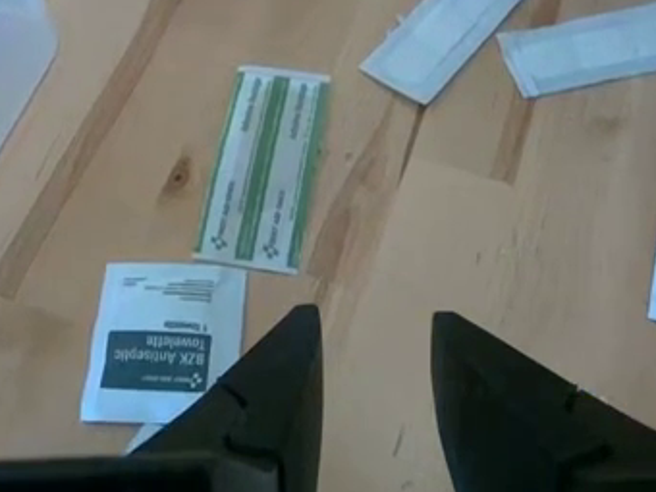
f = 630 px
Operator: Suppose a toy car drives from the square white antiseptic towelette packet @ [170, 321] straight to the photo's left side. Does it have to cross the middle of the photo?
Robot: No
Operator: To centre the square white antiseptic towelette packet @ [170, 321] in a zoomed-in view, which direction should the view window pan, left or right?
Robot: Left
